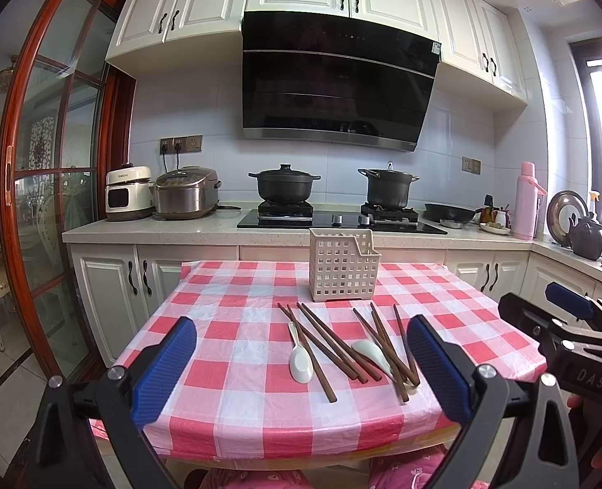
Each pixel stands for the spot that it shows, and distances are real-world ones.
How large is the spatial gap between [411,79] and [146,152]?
1.454 m

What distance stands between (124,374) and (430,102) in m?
1.708

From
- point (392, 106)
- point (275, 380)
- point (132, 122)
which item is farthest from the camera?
point (132, 122)

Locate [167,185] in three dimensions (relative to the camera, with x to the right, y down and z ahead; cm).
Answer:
(-53.0, -23.6, 89.7)

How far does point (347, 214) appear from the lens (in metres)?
1.182

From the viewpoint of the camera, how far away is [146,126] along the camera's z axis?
1.162 meters

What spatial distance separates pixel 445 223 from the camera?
1.082 meters

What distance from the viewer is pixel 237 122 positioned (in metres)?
1.211

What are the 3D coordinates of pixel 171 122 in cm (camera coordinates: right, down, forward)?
(-71.9, -68.2, 117.3)

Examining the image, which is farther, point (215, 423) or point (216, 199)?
point (216, 199)

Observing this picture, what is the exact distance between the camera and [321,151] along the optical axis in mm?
1285

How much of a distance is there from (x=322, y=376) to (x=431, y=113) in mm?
1553

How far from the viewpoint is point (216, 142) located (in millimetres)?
1230

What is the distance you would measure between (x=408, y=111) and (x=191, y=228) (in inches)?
44.09

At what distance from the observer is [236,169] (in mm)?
1277

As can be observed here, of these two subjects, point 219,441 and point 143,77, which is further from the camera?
point 143,77

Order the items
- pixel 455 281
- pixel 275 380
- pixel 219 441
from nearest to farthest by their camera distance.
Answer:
pixel 219 441 → pixel 275 380 → pixel 455 281

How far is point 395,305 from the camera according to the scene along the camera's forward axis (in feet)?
1.703

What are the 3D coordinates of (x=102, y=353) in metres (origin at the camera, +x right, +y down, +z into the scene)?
(-0.942, 0.512, 0.856)

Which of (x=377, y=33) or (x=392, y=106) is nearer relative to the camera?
(x=377, y=33)

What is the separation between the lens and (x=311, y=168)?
1304mm

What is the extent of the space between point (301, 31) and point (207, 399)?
47.88 inches

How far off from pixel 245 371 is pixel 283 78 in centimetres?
111.1
